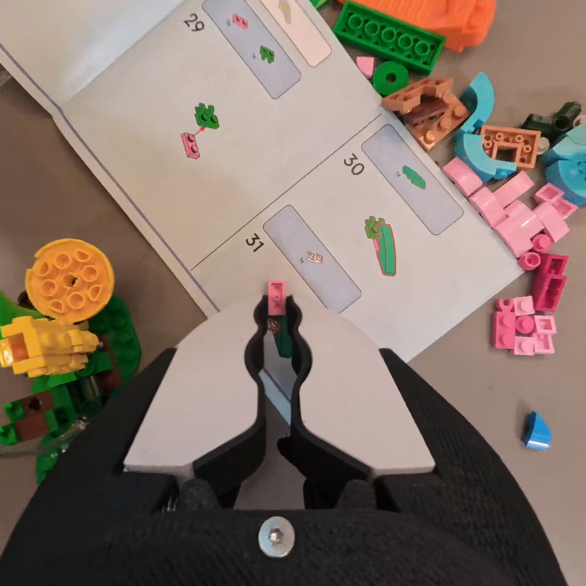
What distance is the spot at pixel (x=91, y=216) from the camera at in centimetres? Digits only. 15.3
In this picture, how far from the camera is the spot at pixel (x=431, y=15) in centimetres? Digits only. 15.3
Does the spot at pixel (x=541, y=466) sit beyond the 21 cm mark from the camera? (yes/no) No.
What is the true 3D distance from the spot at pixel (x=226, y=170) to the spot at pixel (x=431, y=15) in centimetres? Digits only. 11.2
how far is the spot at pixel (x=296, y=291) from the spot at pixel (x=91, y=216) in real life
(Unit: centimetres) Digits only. 10.5
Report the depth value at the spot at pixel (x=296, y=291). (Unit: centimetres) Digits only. 14.8
